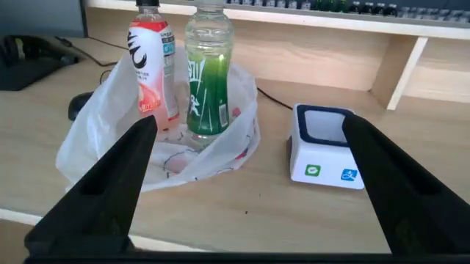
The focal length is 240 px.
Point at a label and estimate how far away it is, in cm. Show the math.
Pixel: (150, 37)
Edge pixels: (150, 22), (155, 109)
Size in the image = √((155 − 150)² + (109 − 22)²) = 87 px
Actual size ≈ 13.0 cm
Distance from the camera = focal length × actual size ÷ size in the image = 240 × 13.0 ÷ 87 = 35.9 cm
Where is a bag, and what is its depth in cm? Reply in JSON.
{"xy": [181, 171], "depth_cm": 32.9}
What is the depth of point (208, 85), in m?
0.347
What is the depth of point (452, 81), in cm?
59.2
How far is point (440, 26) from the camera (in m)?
0.457
